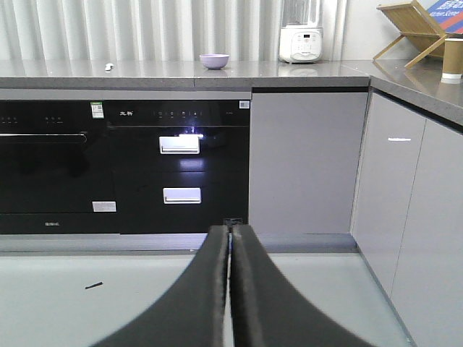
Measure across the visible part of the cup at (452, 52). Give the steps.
Physical span ≈ 12.7 cm
Edges: (452, 38), (452, 79)
Span in the image = 79 - 38 = 41 px
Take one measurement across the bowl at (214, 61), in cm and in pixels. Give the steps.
Physical span ≈ 11.3 cm
Edges: (201, 61), (227, 61)
Span in the image = 227 - 201 = 26 px
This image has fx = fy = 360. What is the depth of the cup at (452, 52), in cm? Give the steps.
Distance = focal length * physical span / span in the image = 360 * 12.7 / 41 = 111.5 cm
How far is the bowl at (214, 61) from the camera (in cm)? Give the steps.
Distance = focal length * physical span / span in the image = 360 * 11.3 / 26 = 156.5 cm
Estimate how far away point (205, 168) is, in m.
1.536
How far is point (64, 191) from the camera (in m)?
1.563
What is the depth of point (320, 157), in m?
1.513
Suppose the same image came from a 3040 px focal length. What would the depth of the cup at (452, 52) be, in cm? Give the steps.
Distance = focal length * physical span / span in the image = 3040 * 12.7 / 41 = 941.7 cm
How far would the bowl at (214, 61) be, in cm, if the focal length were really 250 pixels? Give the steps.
Distance = focal length * physical span / span in the image = 250 * 11.3 / 26 = 108.7 cm
